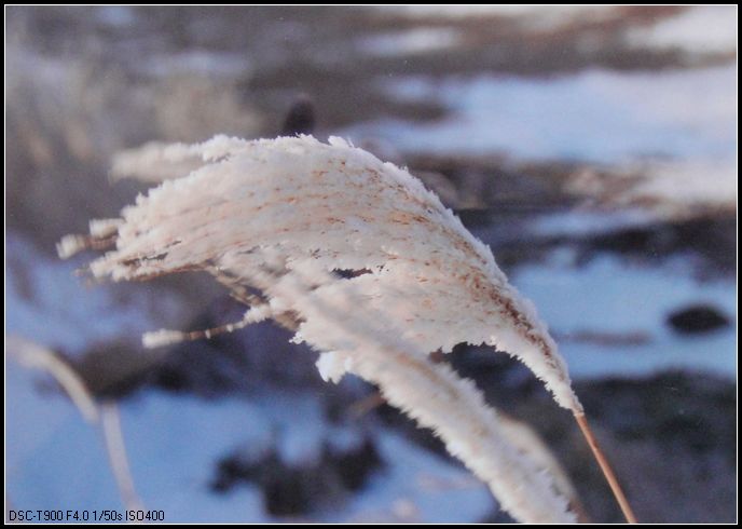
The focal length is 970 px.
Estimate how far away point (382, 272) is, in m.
0.378
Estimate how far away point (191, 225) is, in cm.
36.1
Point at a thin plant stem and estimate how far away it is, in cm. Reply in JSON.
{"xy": [605, 469], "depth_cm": 38.9}
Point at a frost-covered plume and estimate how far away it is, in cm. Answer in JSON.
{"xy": [345, 283], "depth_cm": 37.4}
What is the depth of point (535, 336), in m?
0.371
